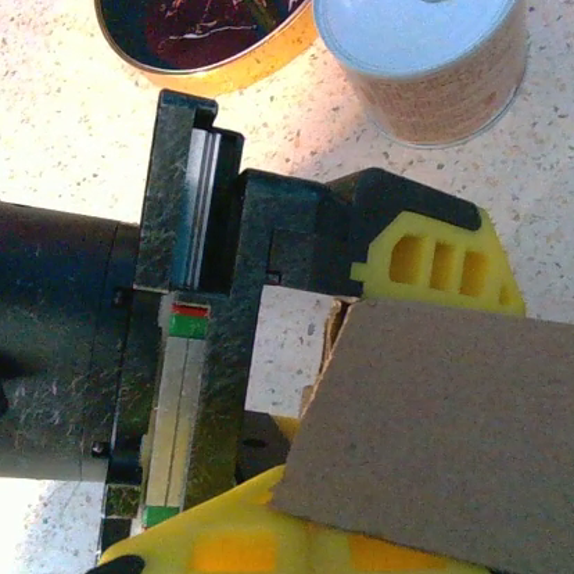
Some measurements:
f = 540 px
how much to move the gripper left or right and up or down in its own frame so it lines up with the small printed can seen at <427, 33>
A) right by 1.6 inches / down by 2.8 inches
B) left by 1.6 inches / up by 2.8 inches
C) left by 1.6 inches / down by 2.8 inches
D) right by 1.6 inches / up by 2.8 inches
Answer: D
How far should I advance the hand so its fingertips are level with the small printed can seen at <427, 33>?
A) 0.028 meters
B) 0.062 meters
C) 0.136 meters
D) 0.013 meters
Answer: C
